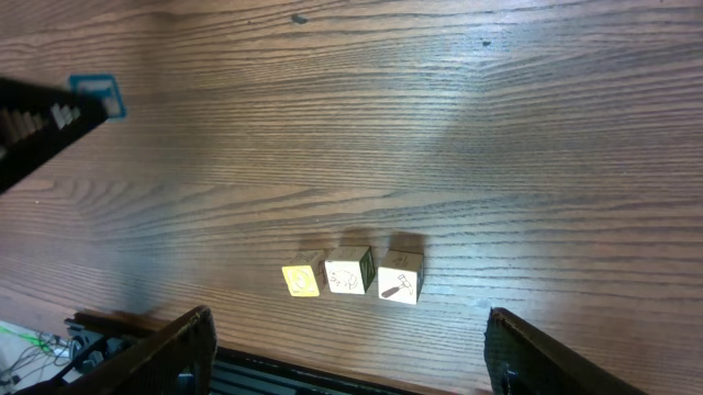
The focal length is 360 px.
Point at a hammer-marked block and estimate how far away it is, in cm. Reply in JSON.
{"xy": [401, 267], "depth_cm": 27.3}
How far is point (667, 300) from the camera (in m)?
0.235
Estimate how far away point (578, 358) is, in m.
0.065
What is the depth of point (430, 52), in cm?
23.9
